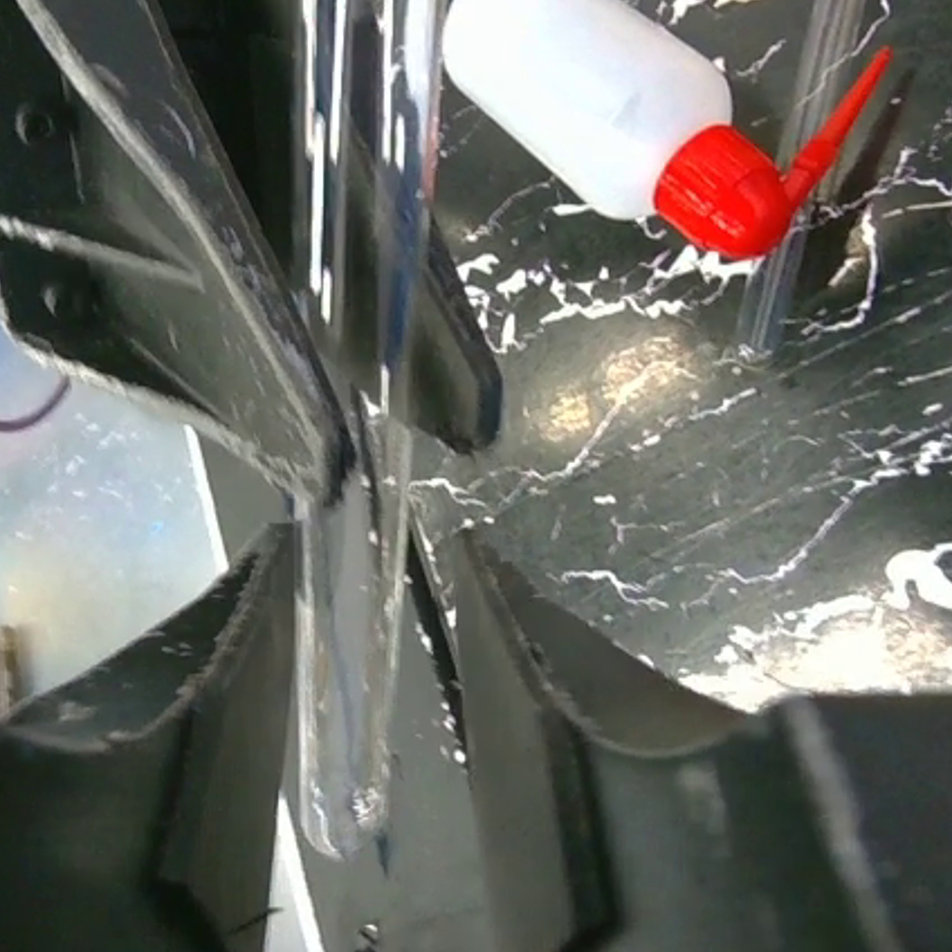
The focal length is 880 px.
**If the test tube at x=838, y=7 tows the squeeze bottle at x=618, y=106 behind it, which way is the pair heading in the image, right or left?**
right

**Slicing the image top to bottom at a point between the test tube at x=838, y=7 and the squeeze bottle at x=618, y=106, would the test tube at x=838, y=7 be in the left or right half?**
right

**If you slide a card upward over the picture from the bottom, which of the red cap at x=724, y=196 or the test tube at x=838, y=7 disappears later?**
the test tube

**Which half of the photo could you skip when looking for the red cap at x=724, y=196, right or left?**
left

